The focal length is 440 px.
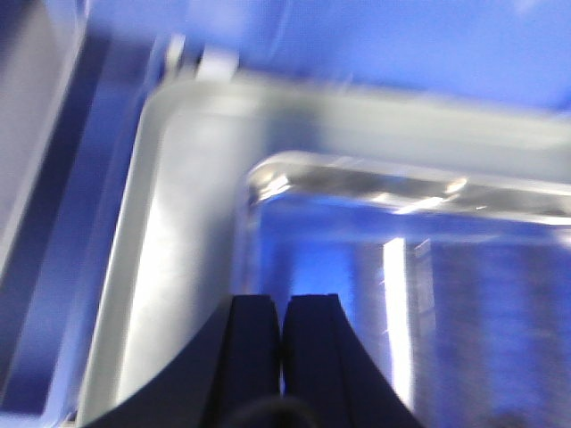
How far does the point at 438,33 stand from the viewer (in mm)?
248

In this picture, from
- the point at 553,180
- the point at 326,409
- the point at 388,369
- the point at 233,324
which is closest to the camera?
the point at 326,409

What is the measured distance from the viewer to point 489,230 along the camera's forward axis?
26.6cm

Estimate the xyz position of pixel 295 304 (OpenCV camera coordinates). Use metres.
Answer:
(0.005, 0.026, 0.102)

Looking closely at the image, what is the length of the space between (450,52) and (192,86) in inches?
5.90

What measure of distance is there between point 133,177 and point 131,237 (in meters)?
0.031

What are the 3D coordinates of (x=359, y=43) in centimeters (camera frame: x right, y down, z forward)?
(4.9, -8.7, 25.6)

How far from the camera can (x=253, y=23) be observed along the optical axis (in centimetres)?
24.9

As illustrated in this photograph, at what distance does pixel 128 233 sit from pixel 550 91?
267 mm

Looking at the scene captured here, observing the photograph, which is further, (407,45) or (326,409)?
(407,45)

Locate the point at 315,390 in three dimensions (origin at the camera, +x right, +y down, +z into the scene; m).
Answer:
(0.007, 0.033, 0.074)

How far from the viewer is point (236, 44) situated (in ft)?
0.852

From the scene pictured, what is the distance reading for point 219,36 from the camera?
0.256 meters

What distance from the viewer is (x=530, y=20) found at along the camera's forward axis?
0.790 feet

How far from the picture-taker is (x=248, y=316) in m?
0.097

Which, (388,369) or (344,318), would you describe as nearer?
(344,318)

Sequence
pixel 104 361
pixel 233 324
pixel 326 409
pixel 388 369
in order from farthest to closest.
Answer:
pixel 388 369
pixel 104 361
pixel 233 324
pixel 326 409

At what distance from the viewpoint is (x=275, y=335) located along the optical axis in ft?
0.302

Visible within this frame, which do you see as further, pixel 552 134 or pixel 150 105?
pixel 552 134

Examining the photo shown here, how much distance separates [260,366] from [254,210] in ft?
0.540

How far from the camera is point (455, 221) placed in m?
0.262

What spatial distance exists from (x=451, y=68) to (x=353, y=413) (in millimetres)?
245

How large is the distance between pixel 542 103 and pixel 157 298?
26.5 centimetres
